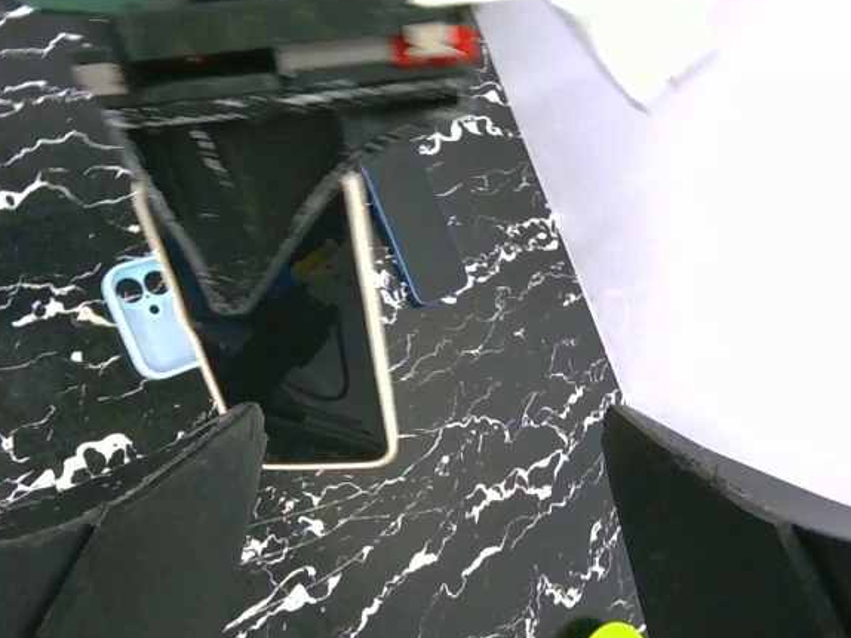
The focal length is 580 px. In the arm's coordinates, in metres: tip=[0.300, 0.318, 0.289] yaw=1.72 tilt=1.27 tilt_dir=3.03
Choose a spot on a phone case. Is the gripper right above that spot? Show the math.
Phone case: pixel (138, 297)
Spot straight below the gripper: (154, 478)
Error right in the image ≈ -0.025 m
Error up in the image ≈ 0.110 m
Image right, in the arm's axes = (cos(yaw), sin(yaw)) = (cos(1.72), sin(1.72)) = (-0.149, 0.989)
Image up, in the arm's axes = (-sin(yaw), cos(yaw)) = (-0.989, -0.149)
Move = error right × image right + error up × image up = -0.025 × (-0.149, 0.989) + 0.110 × (-0.989, -0.149) = (-0.105, -0.041) m
Target = tip + move = (0.300, 0.318) + (-0.105, -0.041) = (0.195, 0.277) m
Length of the move = √((-0.105)² + (-0.041)²) = 0.113 m
Lined up (within 0.02 m)? 0.113 ≥ 0.02, so no
